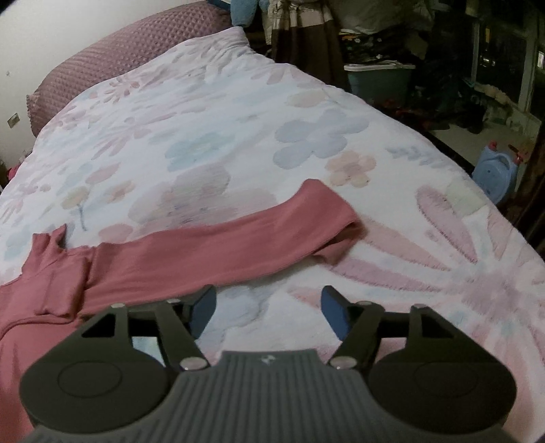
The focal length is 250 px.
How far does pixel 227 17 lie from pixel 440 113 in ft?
5.627

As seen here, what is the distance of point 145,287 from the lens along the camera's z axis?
0.967 ft

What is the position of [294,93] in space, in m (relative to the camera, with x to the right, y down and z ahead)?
(0.062, -0.349, 0.588)

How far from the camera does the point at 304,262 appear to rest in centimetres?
29.6

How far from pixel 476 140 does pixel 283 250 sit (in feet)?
6.093

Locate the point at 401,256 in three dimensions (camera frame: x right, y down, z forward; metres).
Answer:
(0.140, 0.028, 0.248)

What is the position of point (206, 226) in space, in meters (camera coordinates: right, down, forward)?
(-0.089, -0.004, 0.355)

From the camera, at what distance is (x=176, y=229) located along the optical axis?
0.356 metres

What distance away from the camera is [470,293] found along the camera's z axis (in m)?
0.180

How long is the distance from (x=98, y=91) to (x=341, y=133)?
171.8 centimetres

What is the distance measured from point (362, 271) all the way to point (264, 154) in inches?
11.05

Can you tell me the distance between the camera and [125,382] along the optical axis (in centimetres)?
4.5

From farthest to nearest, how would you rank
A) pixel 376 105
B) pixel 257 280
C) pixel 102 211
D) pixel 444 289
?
pixel 376 105, pixel 102 211, pixel 257 280, pixel 444 289

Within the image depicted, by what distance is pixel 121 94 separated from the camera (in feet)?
3.989

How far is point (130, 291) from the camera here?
292 millimetres

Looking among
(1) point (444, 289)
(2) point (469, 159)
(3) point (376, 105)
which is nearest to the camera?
(1) point (444, 289)

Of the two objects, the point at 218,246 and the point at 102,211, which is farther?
the point at 102,211

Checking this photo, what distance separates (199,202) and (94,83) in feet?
6.150

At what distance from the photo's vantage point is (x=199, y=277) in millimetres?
299

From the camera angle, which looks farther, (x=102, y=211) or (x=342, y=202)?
(x=102, y=211)

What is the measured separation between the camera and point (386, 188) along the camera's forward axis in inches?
12.12

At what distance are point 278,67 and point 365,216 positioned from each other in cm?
72.4

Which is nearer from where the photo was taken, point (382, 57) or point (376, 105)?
point (382, 57)
